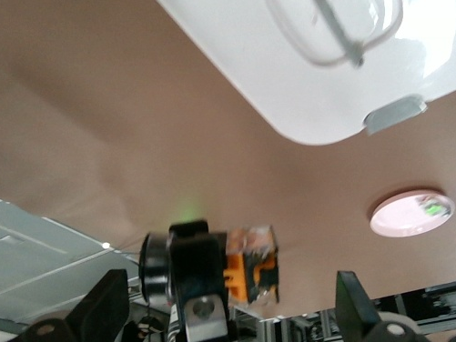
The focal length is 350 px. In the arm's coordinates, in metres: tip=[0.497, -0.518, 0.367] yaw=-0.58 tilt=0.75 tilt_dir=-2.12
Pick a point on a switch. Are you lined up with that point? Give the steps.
Switch: at (253, 265)
Where the gripper would land if lowered vertically: (232, 290)
Offset right in the image ~ 0.011 m
Offset up in the image ~ 0.027 m
Image right, in the arm's axes = (cos(yaw), sin(yaw)) = (cos(-0.58), sin(-0.58)) = (0.836, -0.548)
Image up, in the arm's axes = (-sin(yaw), cos(yaw)) = (0.548, 0.836)
Move = offset right * image right + offset up * image up = 0.011 * (0.836, -0.548) + 0.027 * (0.548, 0.836) = (0.024, 0.017) m
Goal = tip + move = (0.497, -0.518) + (0.024, 0.017) = (0.521, -0.501) m
Distance to move = sqrt(0.024**2 + 0.017**2) = 0.029 m
Lined up (within 0.02 m)? 0.029 >= 0.02, so no
